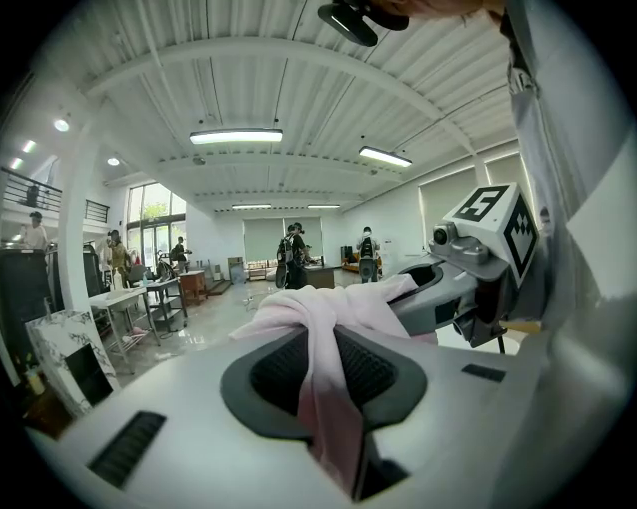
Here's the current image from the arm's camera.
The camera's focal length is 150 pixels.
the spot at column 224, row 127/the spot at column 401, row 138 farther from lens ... the spot at column 401, row 138
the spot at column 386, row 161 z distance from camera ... 2.89 metres
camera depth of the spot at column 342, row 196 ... 4.64 metres
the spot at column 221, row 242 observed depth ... 4.24 metres
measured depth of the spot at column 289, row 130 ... 1.86 metres
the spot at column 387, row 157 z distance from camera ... 2.18 metres
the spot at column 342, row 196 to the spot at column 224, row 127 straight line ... 3.75 metres
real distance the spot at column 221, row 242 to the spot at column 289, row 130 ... 3.82 metres
